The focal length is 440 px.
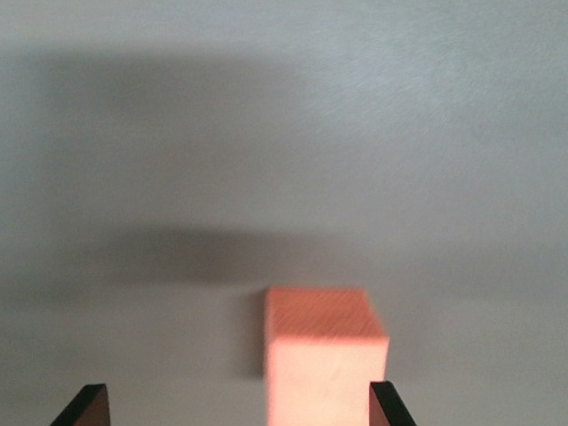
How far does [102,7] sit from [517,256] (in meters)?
0.283

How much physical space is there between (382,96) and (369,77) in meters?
0.013

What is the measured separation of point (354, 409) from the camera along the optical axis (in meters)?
0.238

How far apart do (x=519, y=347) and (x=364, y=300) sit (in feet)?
0.394

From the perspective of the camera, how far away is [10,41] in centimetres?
23.3

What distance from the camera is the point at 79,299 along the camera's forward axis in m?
0.272

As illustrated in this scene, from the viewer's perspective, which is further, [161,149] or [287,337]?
[161,149]

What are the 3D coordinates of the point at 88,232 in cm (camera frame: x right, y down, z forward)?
(-11.8, 1.2, 26.2)

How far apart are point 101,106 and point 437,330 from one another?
9.85 inches

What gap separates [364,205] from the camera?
0.879 ft

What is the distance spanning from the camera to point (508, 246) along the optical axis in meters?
0.280

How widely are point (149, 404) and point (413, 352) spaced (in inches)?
7.22

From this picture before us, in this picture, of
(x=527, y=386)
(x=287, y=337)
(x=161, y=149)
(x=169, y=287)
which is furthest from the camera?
(x=527, y=386)

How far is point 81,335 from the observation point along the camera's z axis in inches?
10.95

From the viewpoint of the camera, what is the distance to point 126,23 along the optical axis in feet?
0.769

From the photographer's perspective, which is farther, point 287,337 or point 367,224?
point 367,224

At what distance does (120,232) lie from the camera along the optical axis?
0.263m

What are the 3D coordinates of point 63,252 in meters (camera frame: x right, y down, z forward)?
(-0.135, 0.024, 0.264)

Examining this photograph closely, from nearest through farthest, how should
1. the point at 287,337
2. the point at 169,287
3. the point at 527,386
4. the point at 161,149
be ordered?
1. the point at 287,337
2. the point at 161,149
3. the point at 169,287
4. the point at 527,386

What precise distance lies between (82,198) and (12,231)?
0.049 meters

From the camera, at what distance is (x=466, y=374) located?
0.303 metres

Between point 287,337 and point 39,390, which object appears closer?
point 287,337

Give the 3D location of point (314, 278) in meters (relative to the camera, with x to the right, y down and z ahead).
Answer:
(0.019, 0.041, 0.278)
